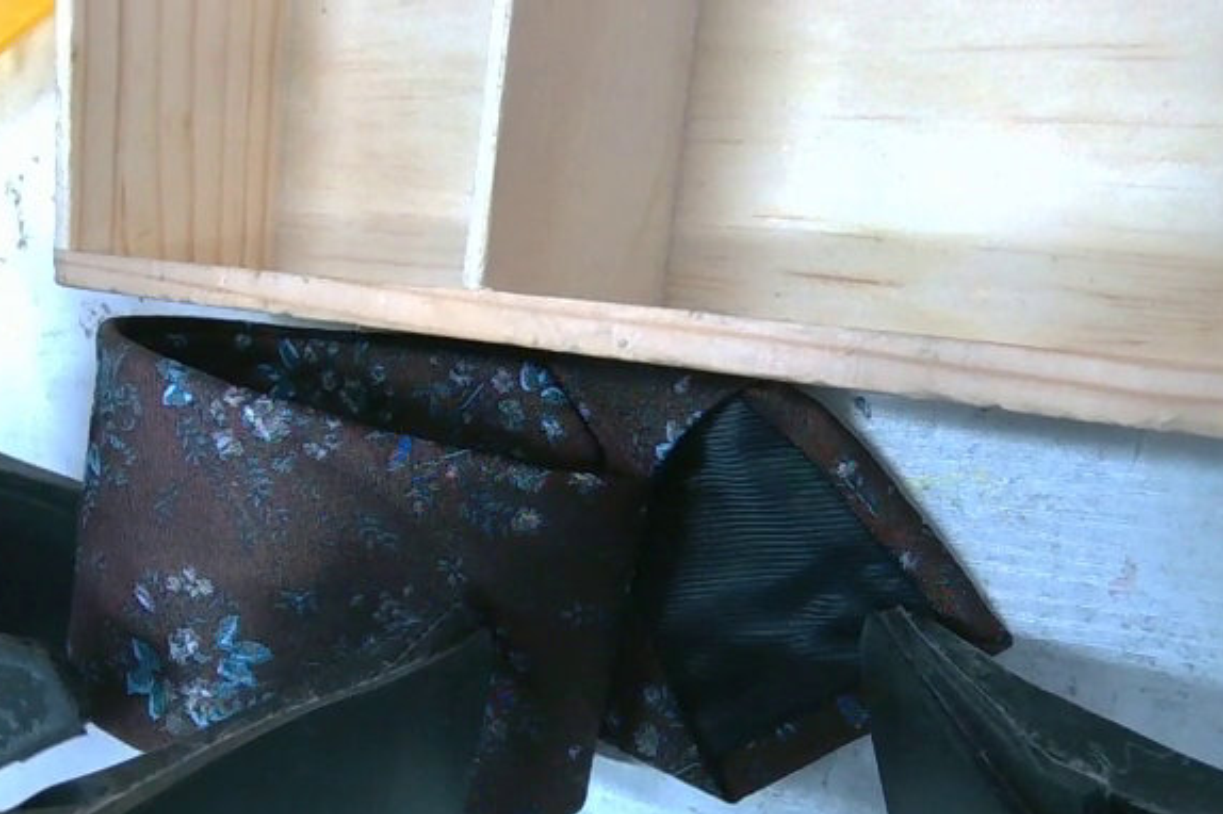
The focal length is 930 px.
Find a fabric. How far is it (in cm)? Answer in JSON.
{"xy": [352, 480], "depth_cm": 14.1}
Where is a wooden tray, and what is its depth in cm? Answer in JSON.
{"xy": [1168, 214], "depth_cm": 12.6}
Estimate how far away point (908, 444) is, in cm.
15.0
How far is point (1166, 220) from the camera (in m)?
0.13
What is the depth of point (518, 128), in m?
0.13
